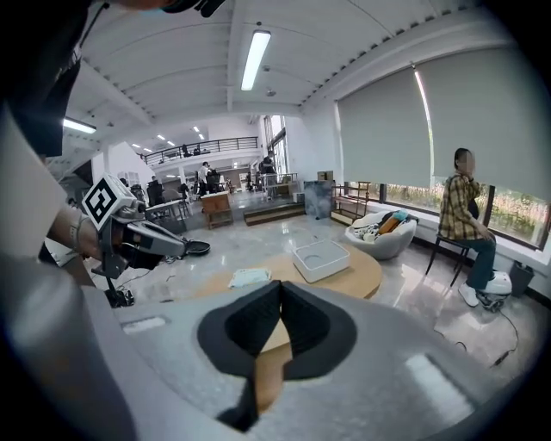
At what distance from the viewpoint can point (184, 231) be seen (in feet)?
9.583

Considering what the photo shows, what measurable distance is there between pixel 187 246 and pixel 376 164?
347.8cm

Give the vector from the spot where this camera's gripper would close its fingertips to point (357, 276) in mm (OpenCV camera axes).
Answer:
(417, 256, 477)

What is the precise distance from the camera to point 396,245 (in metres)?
1.085

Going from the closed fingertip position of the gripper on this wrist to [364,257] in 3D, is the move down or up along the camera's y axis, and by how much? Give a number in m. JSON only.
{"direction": "down", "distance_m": 0.200}

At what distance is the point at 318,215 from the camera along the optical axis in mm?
2784

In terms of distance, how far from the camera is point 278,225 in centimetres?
275.6

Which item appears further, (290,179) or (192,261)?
(290,179)

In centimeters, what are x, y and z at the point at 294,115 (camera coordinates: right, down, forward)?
(42.4, -282.7, 310.8)

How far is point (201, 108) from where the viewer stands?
2.276 m

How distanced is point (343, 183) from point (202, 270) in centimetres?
317.5

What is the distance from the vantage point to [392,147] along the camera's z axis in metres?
1.547

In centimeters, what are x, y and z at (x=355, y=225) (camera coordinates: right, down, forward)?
(116.5, 12.8, 180.1)

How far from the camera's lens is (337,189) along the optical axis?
276.8cm

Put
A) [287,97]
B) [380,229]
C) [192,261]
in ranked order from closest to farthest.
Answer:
[380,229], [192,261], [287,97]

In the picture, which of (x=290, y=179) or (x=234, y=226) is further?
(x=290, y=179)

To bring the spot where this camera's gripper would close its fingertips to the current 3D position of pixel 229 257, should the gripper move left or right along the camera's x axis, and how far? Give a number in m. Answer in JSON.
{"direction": "left", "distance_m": 0.694}

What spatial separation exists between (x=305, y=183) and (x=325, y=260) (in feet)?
8.591

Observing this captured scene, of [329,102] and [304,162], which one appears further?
[304,162]

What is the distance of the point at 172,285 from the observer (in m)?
1.158

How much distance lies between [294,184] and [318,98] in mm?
2563

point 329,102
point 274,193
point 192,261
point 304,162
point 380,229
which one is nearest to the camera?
point 380,229

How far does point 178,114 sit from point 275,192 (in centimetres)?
364.5

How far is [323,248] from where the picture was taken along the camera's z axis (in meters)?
0.732

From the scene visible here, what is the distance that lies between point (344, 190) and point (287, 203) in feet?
5.070

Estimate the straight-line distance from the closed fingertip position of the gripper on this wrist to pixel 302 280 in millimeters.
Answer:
601

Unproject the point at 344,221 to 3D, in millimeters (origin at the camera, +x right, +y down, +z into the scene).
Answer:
(1257, 96, 2329)
